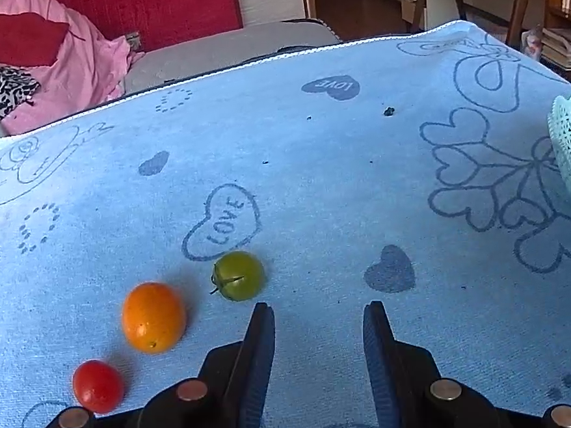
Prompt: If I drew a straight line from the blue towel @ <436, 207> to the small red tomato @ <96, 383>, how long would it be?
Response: 24.0 centimeters.

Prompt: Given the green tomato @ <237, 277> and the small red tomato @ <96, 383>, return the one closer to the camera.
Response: The small red tomato.

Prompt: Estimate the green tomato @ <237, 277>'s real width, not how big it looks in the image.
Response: 2.9 centimeters.

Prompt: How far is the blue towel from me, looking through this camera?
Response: 27.2 centimeters.

